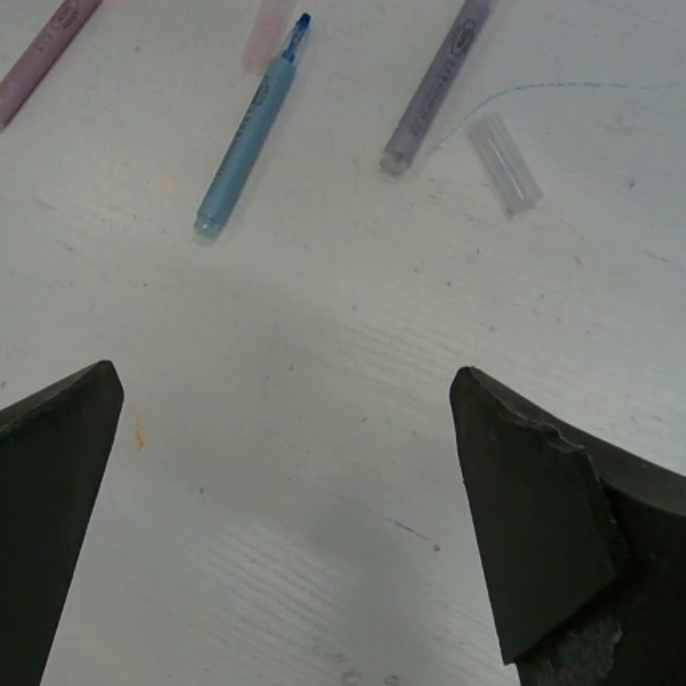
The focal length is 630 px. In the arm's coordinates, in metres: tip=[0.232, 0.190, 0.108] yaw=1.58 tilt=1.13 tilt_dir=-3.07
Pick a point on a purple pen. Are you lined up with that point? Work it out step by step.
Purple pen: at (399, 152)
Spot straight below the gripper: (326, 414)
Offset right in the image: about 0.031 m
Offset up in the image: about 0.102 m
Image right, in the arm's axes = (cos(yaw), sin(yaw)) = (cos(1.58), sin(1.58)) = (-0.009, 1.000)
Image up, in the arm's axes = (-sin(yaw), cos(yaw)) = (-1.000, -0.009)
Move = offset right * image right + offset up * image up = 0.031 * (-0.009, 1.000) + 0.102 * (-1.000, -0.009) = (-0.102, 0.030) m
Target = tip + move = (0.232, 0.190) + (-0.102, 0.030) = (0.130, 0.220) m
Length of the move = sqrt((-0.102)^2 + 0.030^2) = 0.106 m
Lined up (within 0.02 m)? 0.106 >= 0.02, so no
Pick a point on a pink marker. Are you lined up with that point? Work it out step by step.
Pink marker: at (80, 3)
Spot straight below the gripper: (326, 414)
Offset right in the image: about -0.110 m
Offset up in the image: about 0.183 m
Image right, in the arm's axes = (cos(yaw), sin(yaw)) = (cos(1.58), sin(1.58)) = (-0.009, 1.000)
Image up, in the arm's axes = (-sin(yaw), cos(yaw)) = (-1.000, -0.009)
Move = offset right * image right + offset up * image up = -0.110 * (-0.009, 1.000) + 0.183 * (-1.000, -0.009) = (-0.182, -0.112) m
Target = tip + move = (0.232, 0.190) + (-0.182, -0.112) = (0.050, 0.078) m
Length of the move = sqrt((-0.182)^2 + (-0.112)^2) = 0.214 m
Lined up (within 0.02 m)? 0.214 >= 0.02, so no
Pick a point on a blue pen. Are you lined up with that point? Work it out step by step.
Blue pen: at (240, 158)
Spot straight below the gripper: (326, 414)
Offset right in the image: about -0.034 m
Offset up in the image: about 0.102 m
Image right, in the arm's axes = (cos(yaw), sin(yaw)) = (cos(1.58), sin(1.58)) = (-0.009, 1.000)
Image up, in the arm's axes = (-sin(yaw), cos(yaw)) = (-1.000, -0.009)
Move = offset right * image right + offset up * image up = -0.034 * (-0.009, 1.000) + 0.102 * (-1.000, -0.009) = (-0.102, -0.035) m
Target = tip + move = (0.232, 0.190) + (-0.102, -0.035) = (0.130, 0.155) m
Length of the move = sqrt((-0.102)^2 + (-0.035)^2) = 0.108 m
Lined up (within 0.02 m)? 0.108 >= 0.02, so no
